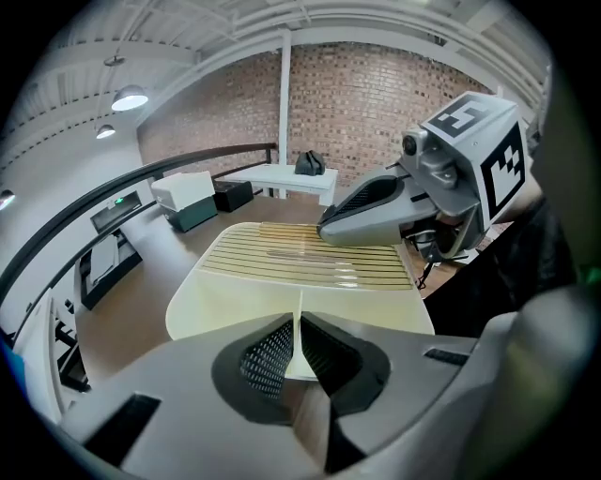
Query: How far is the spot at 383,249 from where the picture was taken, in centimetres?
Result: 17.8
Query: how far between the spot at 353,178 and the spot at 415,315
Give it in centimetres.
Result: 174.9
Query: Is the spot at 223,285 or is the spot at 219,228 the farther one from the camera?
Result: spot at 219,228
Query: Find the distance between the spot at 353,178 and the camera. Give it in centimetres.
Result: 157.6
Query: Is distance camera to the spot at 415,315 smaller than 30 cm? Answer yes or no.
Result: Yes
